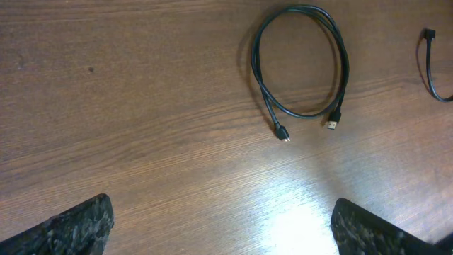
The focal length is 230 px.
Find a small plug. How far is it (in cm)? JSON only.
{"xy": [282, 134], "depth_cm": 33.5}
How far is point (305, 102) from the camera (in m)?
0.36
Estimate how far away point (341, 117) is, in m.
0.38
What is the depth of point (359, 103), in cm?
39.2
